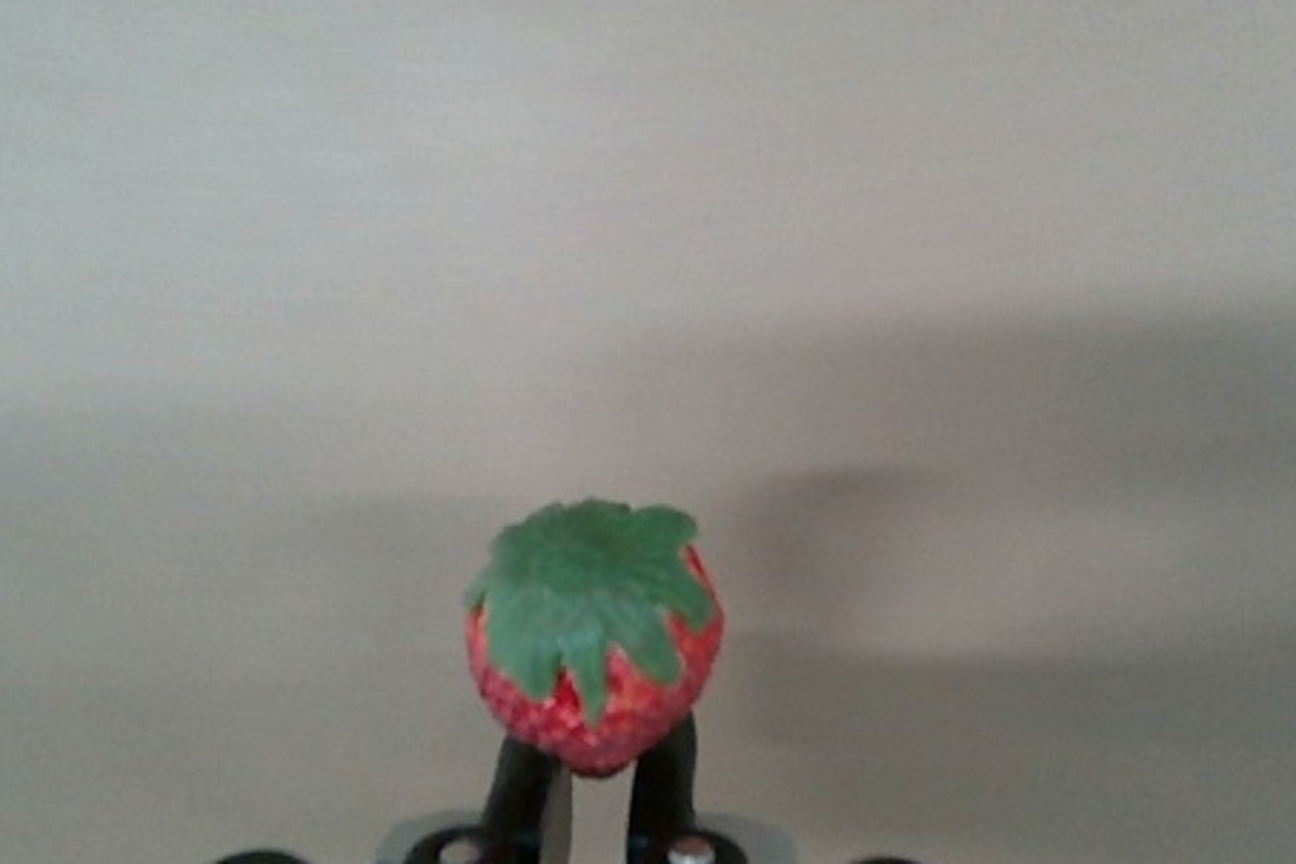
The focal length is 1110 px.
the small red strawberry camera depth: 12.9 centimetres
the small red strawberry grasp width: 3.1 centimetres
